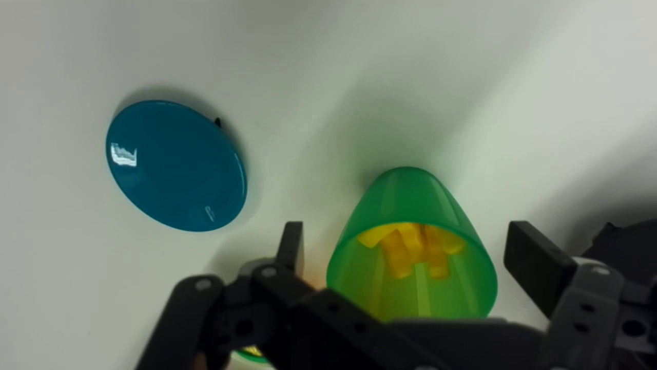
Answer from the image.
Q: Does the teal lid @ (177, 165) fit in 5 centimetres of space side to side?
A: No
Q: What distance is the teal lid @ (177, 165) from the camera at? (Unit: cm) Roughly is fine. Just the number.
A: 25
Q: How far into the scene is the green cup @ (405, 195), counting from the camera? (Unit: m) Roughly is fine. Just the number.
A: 0.18
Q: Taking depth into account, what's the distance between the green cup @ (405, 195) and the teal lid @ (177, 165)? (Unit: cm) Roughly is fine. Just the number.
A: 15
